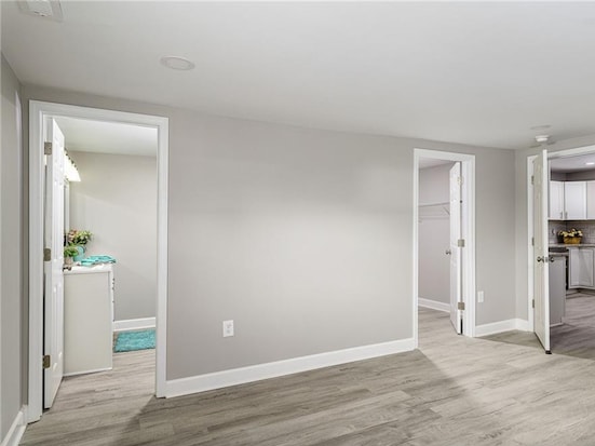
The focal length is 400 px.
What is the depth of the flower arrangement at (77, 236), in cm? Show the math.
Edges: (65, 236), (91, 237)
Real size ≈ 33.4 cm
Size in the image = √((91 − 65)² + (237 − 236)²) = 26 px
Distance from the camera = focal length × real size ÷ size in the image = 400 × 33.4 ÷ 26 = 513.8 cm
